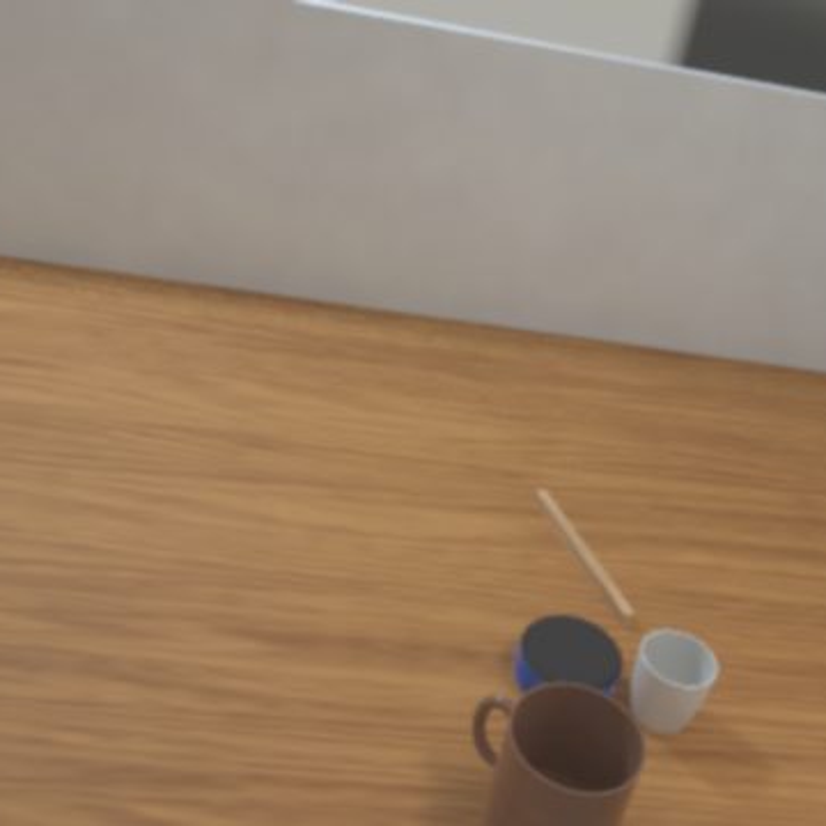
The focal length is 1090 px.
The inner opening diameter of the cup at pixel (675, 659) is 5.9 cm.
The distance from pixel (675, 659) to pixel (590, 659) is 7.5 cm.
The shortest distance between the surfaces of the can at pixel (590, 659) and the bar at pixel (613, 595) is 5.0 cm.
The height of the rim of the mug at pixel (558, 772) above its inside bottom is 8.9 cm.
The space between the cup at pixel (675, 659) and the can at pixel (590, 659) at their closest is 0.9 cm.
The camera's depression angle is 32 deg.
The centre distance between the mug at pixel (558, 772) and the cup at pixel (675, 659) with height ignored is 15.7 cm.
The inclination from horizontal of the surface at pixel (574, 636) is 0 deg.
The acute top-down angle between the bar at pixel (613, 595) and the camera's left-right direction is 69 deg.
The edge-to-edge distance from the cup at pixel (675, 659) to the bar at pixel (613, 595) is 6.8 cm.
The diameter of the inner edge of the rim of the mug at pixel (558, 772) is 9.1 cm.
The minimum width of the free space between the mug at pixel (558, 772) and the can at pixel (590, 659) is 5.5 cm.
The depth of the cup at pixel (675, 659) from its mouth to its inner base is 5.2 cm.
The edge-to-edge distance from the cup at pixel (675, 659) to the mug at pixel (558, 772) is 7.9 cm.
